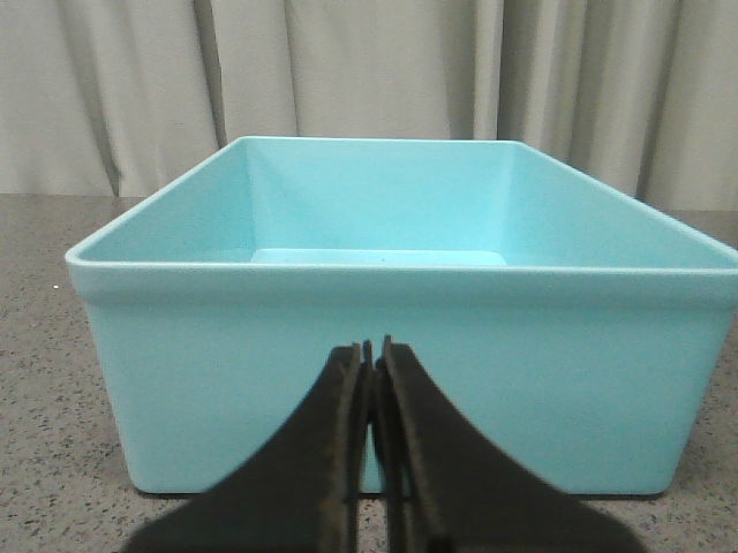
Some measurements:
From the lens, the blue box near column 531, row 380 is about 0.205 metres away.
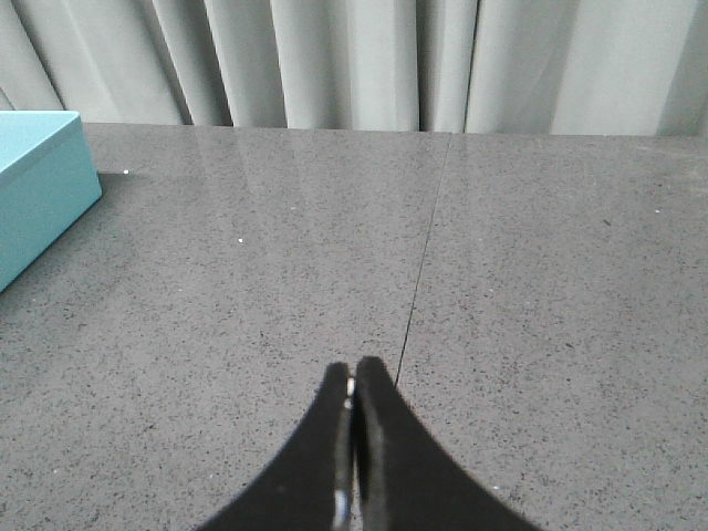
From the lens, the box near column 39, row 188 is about 0.550 metres away.
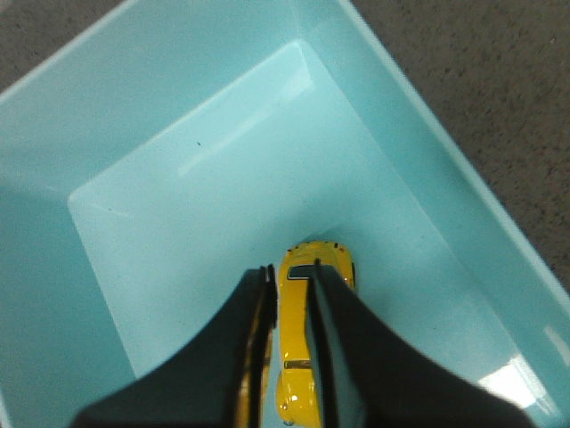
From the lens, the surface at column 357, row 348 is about 0.077 metres away.
